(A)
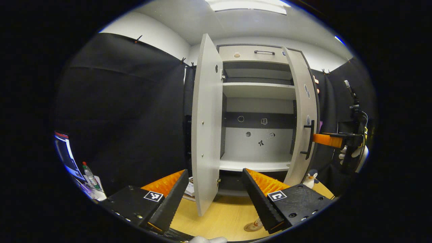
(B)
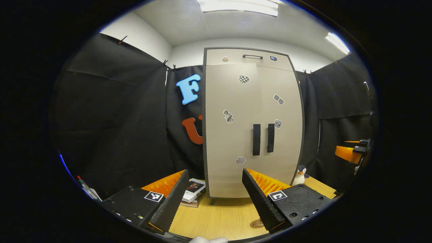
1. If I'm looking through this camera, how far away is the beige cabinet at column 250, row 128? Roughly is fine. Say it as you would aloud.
Forty-five centimetres.
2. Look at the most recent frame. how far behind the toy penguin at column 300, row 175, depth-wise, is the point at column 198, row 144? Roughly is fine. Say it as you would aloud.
Fifty-four centimetres.
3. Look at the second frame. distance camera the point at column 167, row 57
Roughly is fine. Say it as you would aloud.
One hundred thirty-three centimetres.
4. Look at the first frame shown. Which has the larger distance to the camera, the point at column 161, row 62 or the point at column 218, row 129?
The point at column 161, row 62.
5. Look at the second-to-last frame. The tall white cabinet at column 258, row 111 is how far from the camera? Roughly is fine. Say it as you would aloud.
Sixty-eight centimetres.
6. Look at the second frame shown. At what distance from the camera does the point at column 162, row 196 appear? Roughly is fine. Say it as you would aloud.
Six centimetres.
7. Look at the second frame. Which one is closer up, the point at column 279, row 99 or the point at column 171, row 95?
The point at column 279, row 99.
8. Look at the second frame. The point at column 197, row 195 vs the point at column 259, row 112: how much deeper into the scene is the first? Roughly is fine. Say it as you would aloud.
Twelve centimetres.
